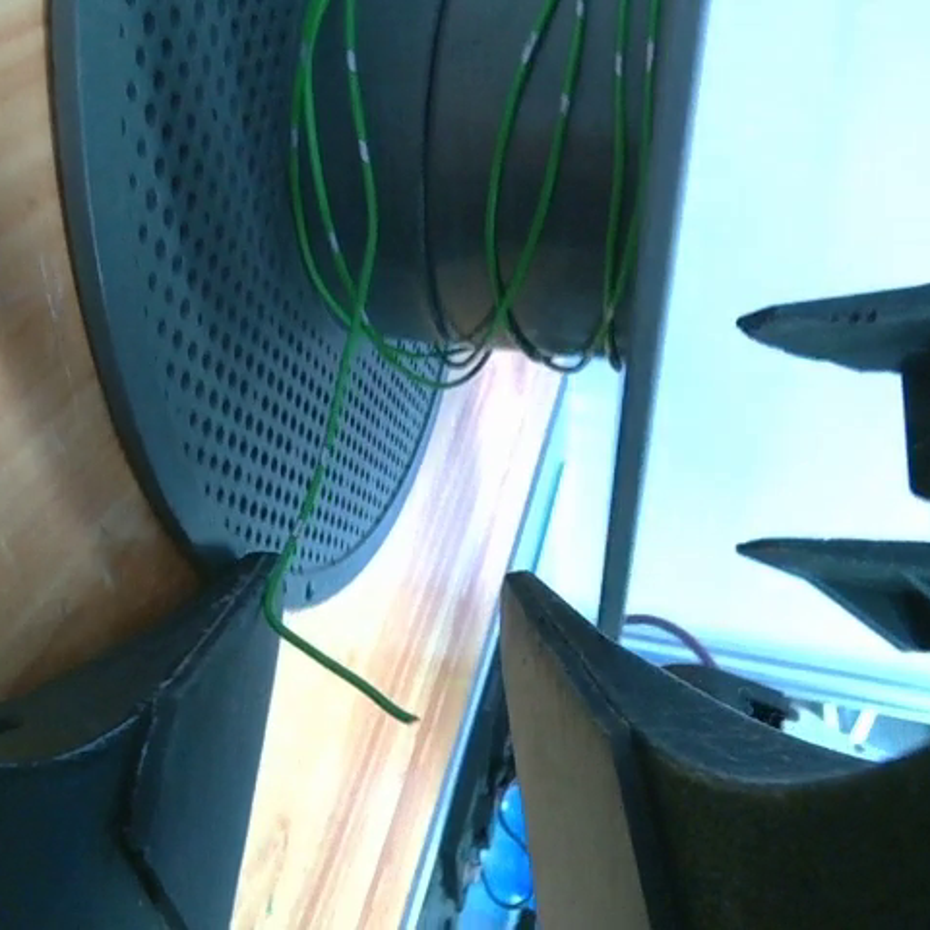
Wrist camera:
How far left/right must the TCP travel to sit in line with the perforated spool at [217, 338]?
Left 0.026 meters
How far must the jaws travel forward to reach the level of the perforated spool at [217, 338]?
Approx. 0.016 meters
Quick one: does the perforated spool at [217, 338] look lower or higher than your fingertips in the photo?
Higher
